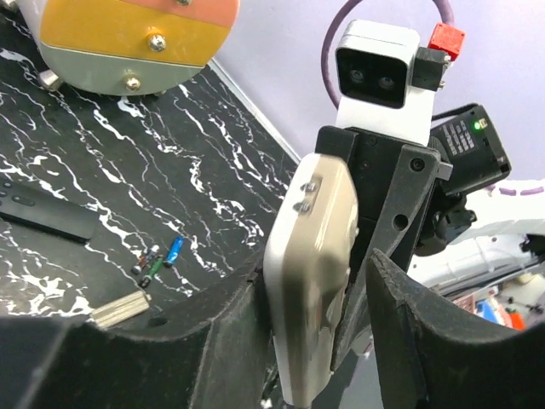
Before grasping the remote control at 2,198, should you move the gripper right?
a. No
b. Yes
a. No
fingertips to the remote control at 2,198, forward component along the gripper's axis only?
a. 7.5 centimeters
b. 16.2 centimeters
b. 16.2 centimeters
